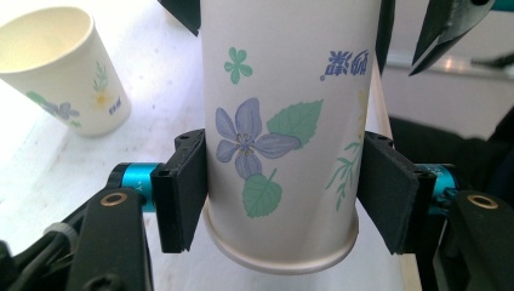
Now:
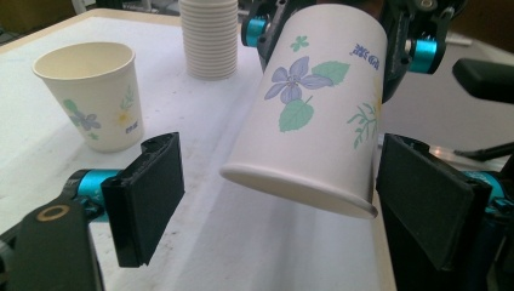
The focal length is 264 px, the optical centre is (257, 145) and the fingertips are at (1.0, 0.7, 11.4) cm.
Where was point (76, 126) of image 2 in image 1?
[54, 116]
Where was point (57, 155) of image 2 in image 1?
[45, 147]
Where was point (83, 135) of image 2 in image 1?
[64, 123]
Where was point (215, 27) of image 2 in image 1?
out of view
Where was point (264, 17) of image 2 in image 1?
out of view
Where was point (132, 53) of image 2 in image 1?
[90, 19]
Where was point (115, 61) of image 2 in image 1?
[75, 30]
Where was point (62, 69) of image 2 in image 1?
[16, 54]
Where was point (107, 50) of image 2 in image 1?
[63, 15]
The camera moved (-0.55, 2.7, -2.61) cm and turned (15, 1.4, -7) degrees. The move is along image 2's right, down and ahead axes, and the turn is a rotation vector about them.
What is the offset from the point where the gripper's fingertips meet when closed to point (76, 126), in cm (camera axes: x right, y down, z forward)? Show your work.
Same point in image 1: (54, 116)
Lens distortion: small
With the camera's turn undone = (54, 116) rotated by (-15, -1.4, 7) degrees = (46, 160)
Parallax in y = 160 - 126 = 34 px
Pixels from centre = 160 - 145 = 15 px
Depth = (focal length · move down - pixels from centre · move ahead) / parallax = (264 · 2.7 - 15 · (-2.61)) / 34 = (712.8 - (-39.15)) / 34 = 751.95 / 34 = 22.1 cm
Right of the camera = (x - centre x) · depth / focal length = (76 - 257) · 22.1 / 264 = -15.2 cm
Down from the camera = (y - centre y) · depth / focal length = (126 - 145) · 22.1 / 264 = -1.6 cm
Offset = (right, down, depth) - fingertips = (-15.2, -1.6, 22.1) - (1.0, 0.7, 11.4) = (-16.2, -2.3, 10.7) cm
Is that point where the fingertips would close? no
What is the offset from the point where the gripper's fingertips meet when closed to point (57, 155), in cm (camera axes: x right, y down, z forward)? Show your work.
Same point in image 1: (45, 147)
Lens distortion: small
With the camera's turn undone = (45, 147) rotated by (-15, -1.4, 7) degrees = (26, 190)
Parallax in y = 190 - 155 = 35 px
Pixels from centre = 190 - 145 = 45 px
Depth = (focal length · move down - pixels from centre · move ahead) / parallax = (264 · 2.7 - 45 · (-2.61)) / 35 = (712.8 - (-117.45)) / 35 = 830.25 / 35 = 23.7 cm
Right of the camera = (x - centre x) · depth / focal length = (57 - 257) · 23.7 / 264 = -18.0 cm
Down from the camera = (y - centre y) · depth / focal length = (155 - 145) · 23.7 / 264 = 0.9 cm
Offset = (right, down, depth) - fingertips = (-18.0, 0.9, 23.7) - (1.0, 0.7, 11.4) = (-19.0, 0.2, 12.3) cm
Is that point where the fingertips would close? no
